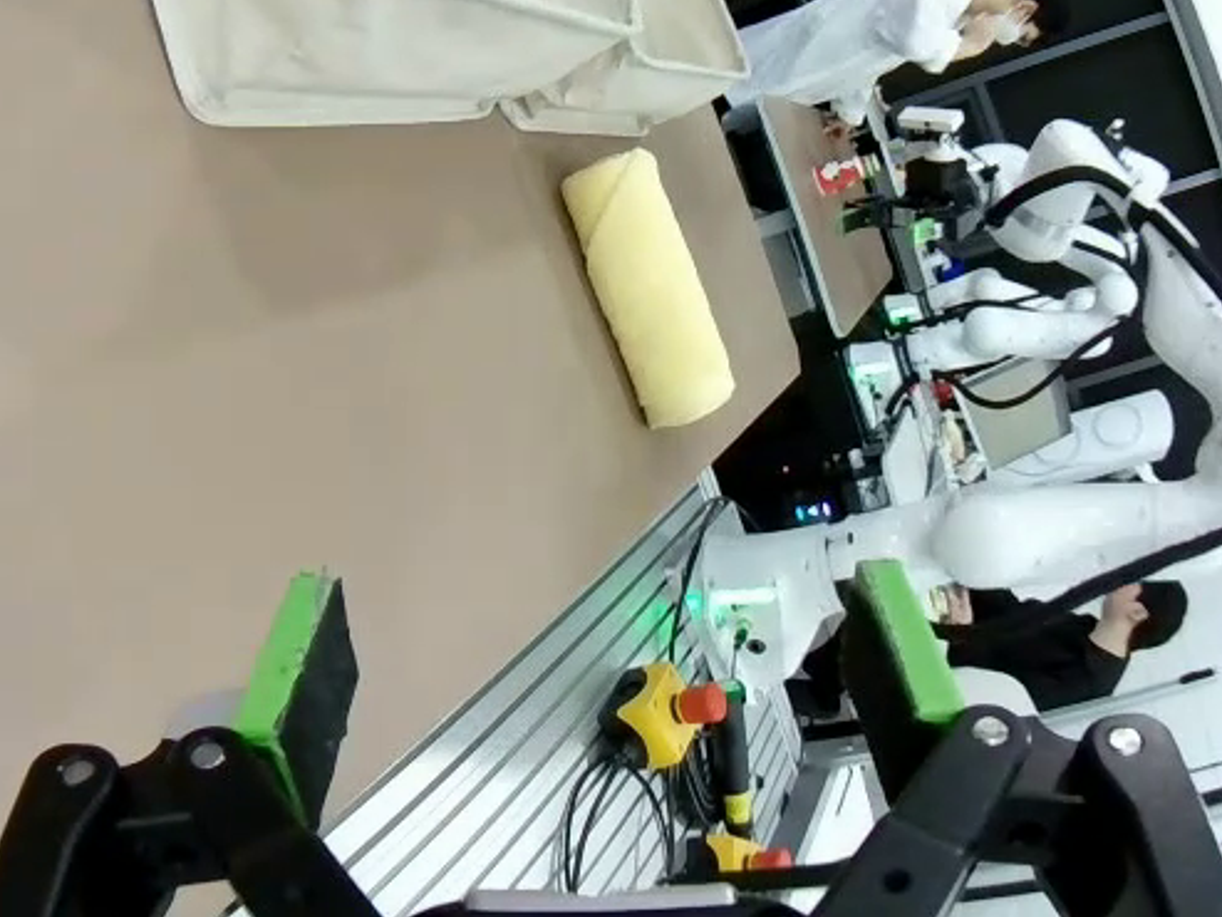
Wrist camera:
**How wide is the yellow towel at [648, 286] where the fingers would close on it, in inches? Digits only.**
3.1

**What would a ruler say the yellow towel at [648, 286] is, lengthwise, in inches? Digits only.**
8.2

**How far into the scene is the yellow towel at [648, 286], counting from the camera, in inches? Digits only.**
26.3

